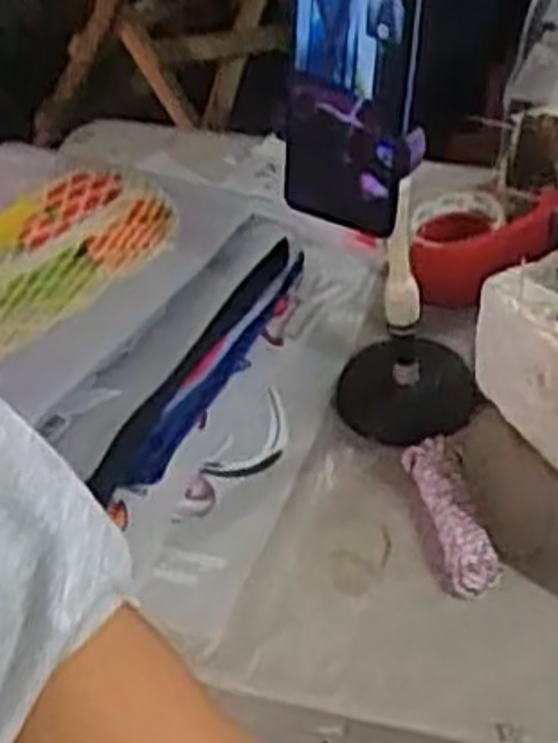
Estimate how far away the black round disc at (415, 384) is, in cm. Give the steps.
Edge pixels: (333, 394), (479, 395)
Real size ≈ 11.5 cm
Apparent size = √((479 - 333)² + (395 - 394)²) = 146 px
Focal length ≈ 1110 px
Depth = focal length × real size / apparent size = 1110 × 11.5 / 146 = 87.4 cm
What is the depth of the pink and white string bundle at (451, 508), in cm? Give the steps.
Edge pixels: (423, 441), (480, 595)
Real size ≈ 11.5 cm
Apparent size = √((480 - 423)² + (595 - 441)²) = 164 px
Depth = focal length × real size / apparent size = 1110 × 11.5 / 164 = 77.8 cm
